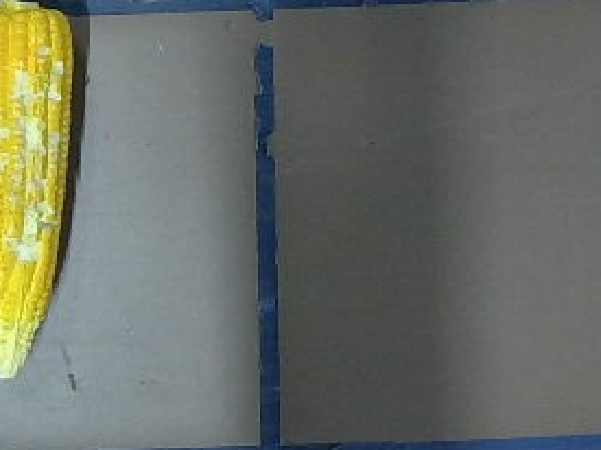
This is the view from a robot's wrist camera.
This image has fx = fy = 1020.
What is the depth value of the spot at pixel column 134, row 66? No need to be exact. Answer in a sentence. The depth of the spot at pixel column 134, row 66 is 19 inches.
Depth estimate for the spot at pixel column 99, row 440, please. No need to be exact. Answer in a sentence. The camera sees the spot at pixel column 99, row 440 at a depth of 21 inches.
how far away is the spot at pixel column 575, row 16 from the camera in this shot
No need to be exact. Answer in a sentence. The depth of the spot at pixel column 575, row 16 is 20 inches.
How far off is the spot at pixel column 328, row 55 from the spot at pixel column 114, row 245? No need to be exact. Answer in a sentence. Measured point to point, the spot at pixel column 114, row 245 and the spot at pixel column 328, row 55 are 6 inches apart.
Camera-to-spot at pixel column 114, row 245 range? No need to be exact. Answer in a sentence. The image puts the spot at pixel column 114, row 245 at a depth of 20 inches.
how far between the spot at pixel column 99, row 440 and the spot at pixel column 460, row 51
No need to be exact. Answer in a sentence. The spot at pixel column 99, row 440 and the spot at pixel column 460, row 51 are 11 inches apart.
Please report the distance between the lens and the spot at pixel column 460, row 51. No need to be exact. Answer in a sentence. The scene depth at the spot at pixel column 460, row 51 is 20 inches.
